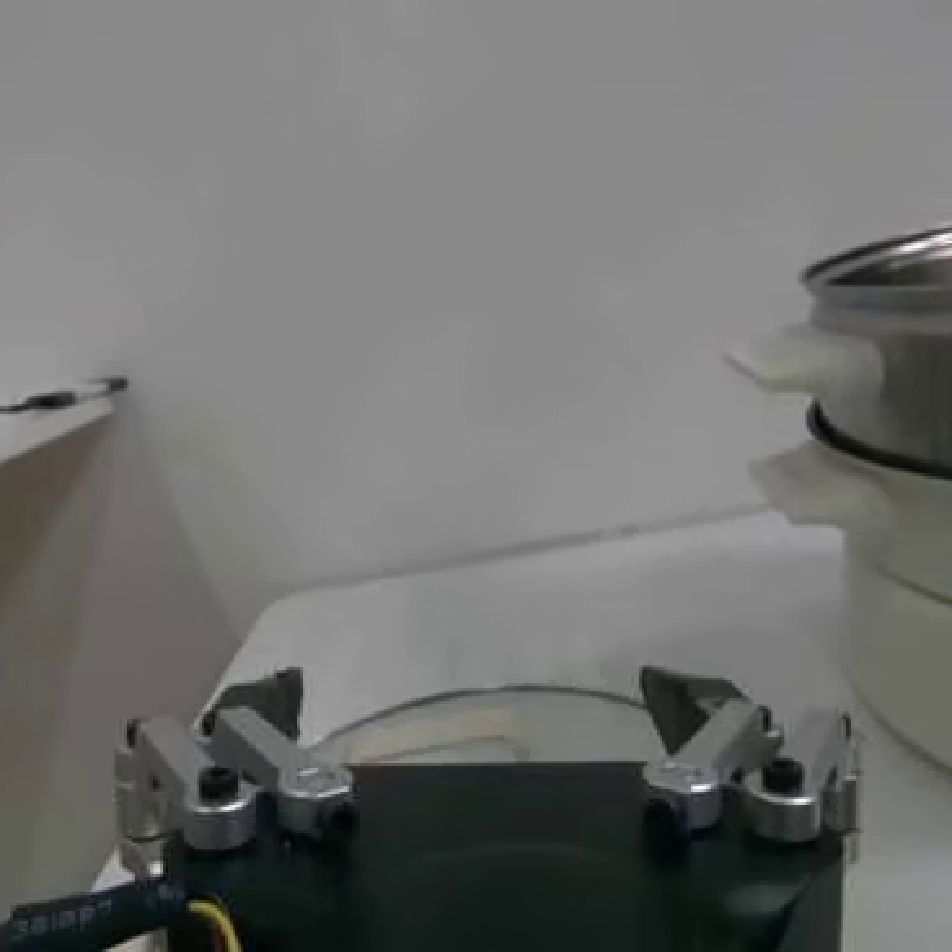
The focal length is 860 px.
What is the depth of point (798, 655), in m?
0.503
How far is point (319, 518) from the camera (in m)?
0.773
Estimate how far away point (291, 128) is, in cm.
68.0
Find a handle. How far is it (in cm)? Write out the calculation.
Location: (816, 490)
Edges: (804, 524), (840, 466)
Span in pixels = sqrt((840 - 804)^2 + (524 - 466)^2) = 68 px
Real span: about 3.1 cm
Depth = focal length * real span / span in pixels = 860 * 3.1 / 68 = 39.2 cm
